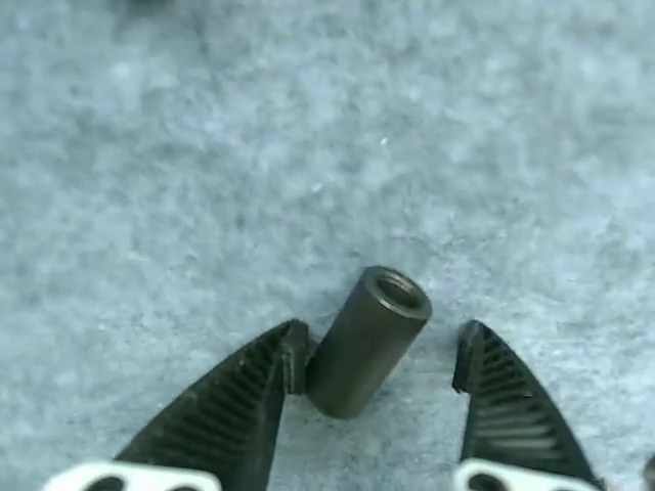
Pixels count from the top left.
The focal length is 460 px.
Let me know the depth of the dark hollow sleeve at x=365, y=339. Report lengths in centimetres. A rough figure will do.
The camera is 10 centimeters from the dark hollow sleeve at x=365, y=339.

how long the dark hollow sleeve at x=365, y=339 in real life
Report lengths in centimetres. A rough figure will do.
4 centimeters end to end.

The dark hollow sleeve at x=365, y=339 less wide than 4 centimeters? Reply YES or NO.
YES

